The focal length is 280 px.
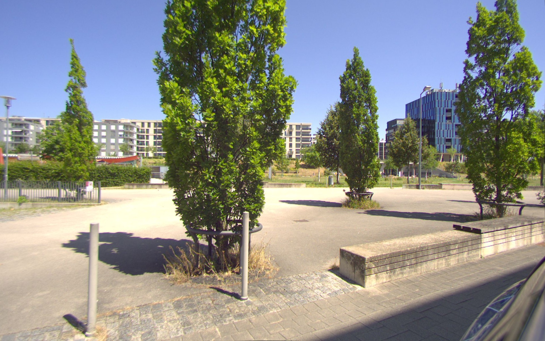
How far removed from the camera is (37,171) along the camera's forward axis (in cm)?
2376

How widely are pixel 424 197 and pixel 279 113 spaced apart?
14126 mm

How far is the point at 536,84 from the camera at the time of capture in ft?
26.9

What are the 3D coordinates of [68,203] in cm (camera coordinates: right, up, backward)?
(-845, -147, -1189)

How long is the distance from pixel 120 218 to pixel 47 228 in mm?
1984

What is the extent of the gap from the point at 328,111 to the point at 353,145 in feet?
54.9

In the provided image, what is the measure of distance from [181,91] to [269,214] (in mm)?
7312

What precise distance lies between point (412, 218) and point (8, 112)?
18131 millimetres

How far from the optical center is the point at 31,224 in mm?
7696

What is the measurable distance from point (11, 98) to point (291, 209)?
14307 millimetres

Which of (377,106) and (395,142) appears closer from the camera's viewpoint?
(377,106)

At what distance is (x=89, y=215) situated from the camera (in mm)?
9311

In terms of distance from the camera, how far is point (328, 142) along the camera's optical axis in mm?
28062

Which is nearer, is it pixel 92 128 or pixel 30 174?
pixel 92 128

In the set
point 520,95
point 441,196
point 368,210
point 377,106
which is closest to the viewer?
point 520,95

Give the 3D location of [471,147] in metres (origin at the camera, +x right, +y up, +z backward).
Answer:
(6.53, 0.60, -9.07)

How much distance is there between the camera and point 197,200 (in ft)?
12.9

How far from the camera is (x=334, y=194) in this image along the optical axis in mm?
17208

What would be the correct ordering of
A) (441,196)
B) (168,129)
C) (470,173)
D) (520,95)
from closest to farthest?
1. (168,129)
2. (520,95)
3. (470,173)
4. (441,196)

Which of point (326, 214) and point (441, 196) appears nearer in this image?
point (326, 214)

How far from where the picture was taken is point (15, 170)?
77.9ft

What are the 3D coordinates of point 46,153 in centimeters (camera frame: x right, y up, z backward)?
(-2291, 132, -2899)

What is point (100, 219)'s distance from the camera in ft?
28.3
